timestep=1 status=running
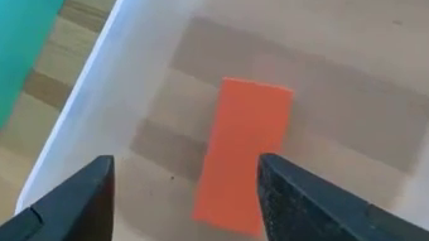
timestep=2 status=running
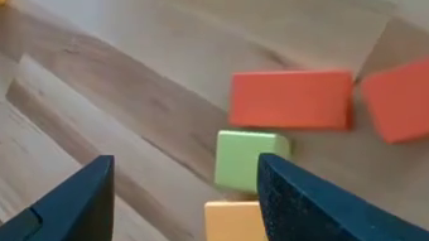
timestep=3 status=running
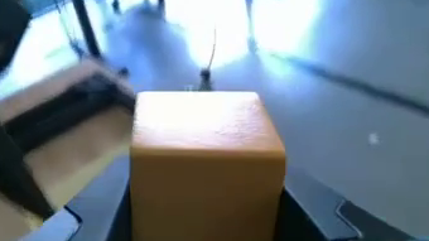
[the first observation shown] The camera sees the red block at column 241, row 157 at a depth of seventeen centimetres.
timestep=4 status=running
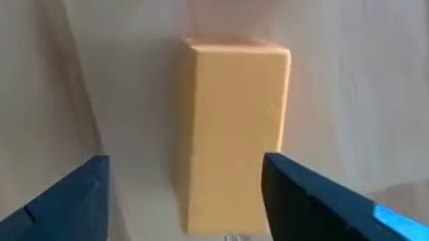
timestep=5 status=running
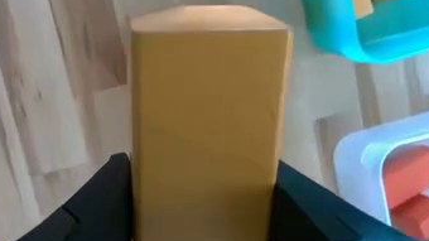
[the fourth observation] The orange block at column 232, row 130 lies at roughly twelve centimetres from the camera.
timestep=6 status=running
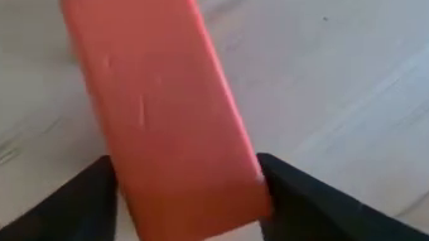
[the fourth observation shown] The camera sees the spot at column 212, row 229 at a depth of thirteen centimetres.
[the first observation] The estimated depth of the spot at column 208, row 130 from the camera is nineteen centimetres.
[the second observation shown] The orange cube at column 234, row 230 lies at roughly twenty-one centimetres from the camera.
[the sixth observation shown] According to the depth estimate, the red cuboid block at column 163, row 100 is nine centimetres from the camera.
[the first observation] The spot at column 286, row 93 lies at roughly eighteen centimetres from the camera.
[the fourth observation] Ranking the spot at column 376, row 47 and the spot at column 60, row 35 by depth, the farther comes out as the spot at column 376, row 47.
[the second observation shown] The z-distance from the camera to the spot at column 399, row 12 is twenty-two centimetres.
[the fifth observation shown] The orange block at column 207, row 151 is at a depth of eight centimetres.
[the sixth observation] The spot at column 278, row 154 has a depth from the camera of thirteen centimetres.
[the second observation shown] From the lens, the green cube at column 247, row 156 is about twenty-one centimetres away.
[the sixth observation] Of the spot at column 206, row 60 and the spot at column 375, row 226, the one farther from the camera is the spot at column 206, row 60.
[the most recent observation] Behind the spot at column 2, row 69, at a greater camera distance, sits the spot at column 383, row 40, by three centimetres.
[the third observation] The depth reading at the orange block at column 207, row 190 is eight centimetres.
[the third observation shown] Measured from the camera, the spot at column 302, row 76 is two hundred fifteen centimetres away.
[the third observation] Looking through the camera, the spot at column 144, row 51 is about two hundred fifty-nine centimetres away.
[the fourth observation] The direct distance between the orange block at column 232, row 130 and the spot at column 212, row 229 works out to three centimetres.
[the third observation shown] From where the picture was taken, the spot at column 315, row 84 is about two hundred eight centimetres away.
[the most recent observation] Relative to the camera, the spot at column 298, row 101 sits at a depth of thirteen centimetres.
